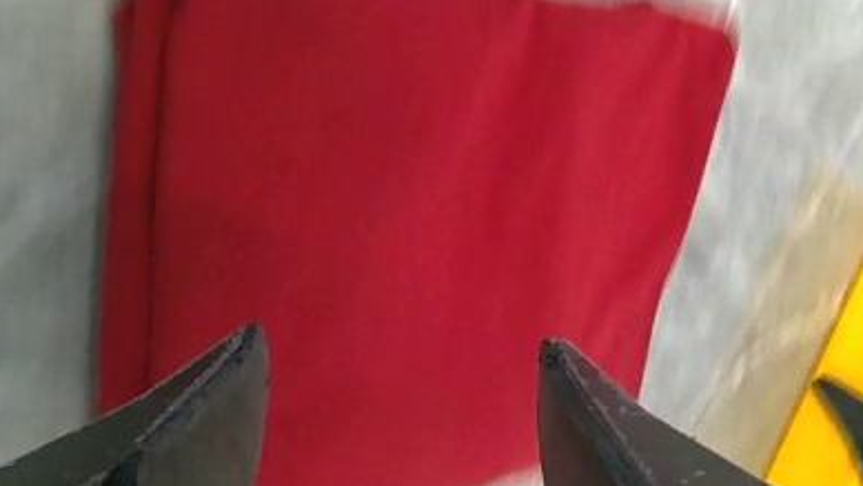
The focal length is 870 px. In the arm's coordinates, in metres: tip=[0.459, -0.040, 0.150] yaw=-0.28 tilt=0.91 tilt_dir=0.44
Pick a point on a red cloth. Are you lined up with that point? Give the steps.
Red cloth: at (402, 163)
Going straight down, the gripper lands at: (101, 206)
Error right in the picture ~ 0.105 m
Error up in the picture ~ -0.004 m
Picture right, in the arm's axes = (cos(yaw), sin(yaw)) = (cos(-0.28), sin(-0.28)) = (0.961, -0.276)
Picture up, in the arm's axes = (-sin(yaw), cos(yaw)) = (0.276, 0.961)
Move = error right * picture right + error up * picture up = 0.105 * (0.961, -0.276) + (-0.004) * (0.276, 0.961) = (0.100, -0.033) m
Target = tip + move = (0.459, -0.040) + (0.100, -0.033) = (0.559, -0.073) m
Distance to move = sqrt(0.100**2 + (-0.033)**2) = 0.105 m
Lined up (within 0.02 m)? 0.105 >= 0.02, so no
